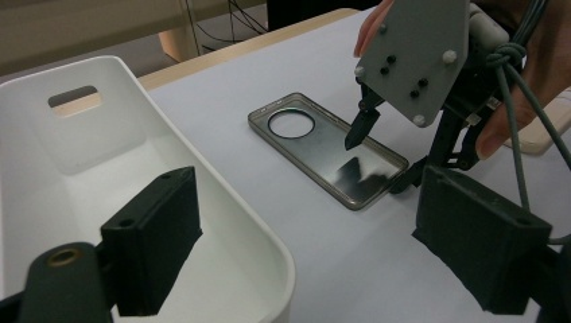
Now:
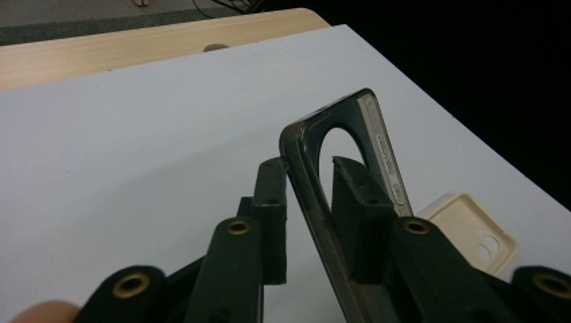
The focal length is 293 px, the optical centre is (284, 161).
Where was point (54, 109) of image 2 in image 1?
[203, 83]
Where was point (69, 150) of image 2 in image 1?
[220, 98]
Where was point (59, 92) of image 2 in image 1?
[202, 76]
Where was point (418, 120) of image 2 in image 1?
hidden
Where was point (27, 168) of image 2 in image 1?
[201, 109]
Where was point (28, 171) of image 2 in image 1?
[202, 110]
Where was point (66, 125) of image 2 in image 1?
[213, 88]
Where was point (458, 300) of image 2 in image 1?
on the gripper
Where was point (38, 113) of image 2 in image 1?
[195, 86]
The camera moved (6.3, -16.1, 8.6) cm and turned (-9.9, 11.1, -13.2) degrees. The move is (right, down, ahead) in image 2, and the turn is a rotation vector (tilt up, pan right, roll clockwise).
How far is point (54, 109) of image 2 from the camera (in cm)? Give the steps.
In image 1: (203, 83)
Lens distortion: small
Without the rotation = (203, 83) rotated by (9.9, -11.1, 13.2) degrees = (159, -9)
Parallax in y = -9 - 109 = -118 px
Pixels from centre = -9 - 161 = -170 px
Depth = (focal length · move down - pixels from centre · move ahead) / parallax = (293 · (-16.1) - (-170) · 8.6) / (-118) = (-4717.3 - (-1462)) / (-118) = -3255.3 / (-118) = 27.6 cm
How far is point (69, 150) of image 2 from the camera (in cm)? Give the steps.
In image 1: (220, 98)
Lens distortion: small
Without the rotation = (220, 98) rotated by (9.9, -11.1, 13.2) degrees = (176, 15)
Parallax in y = 15 - 150 = -135 px
Pixels from centre = 15 - 161 = -146 px
Depth = (focal length · move down - pixels from centre · move ahead) / parallax = (293 · (-16.1) - (-146) · 8.6) / (-135) = (-4717.3 - (-1255.6)) / (-135) = -3461.7 / (-135) = 25.6 cm
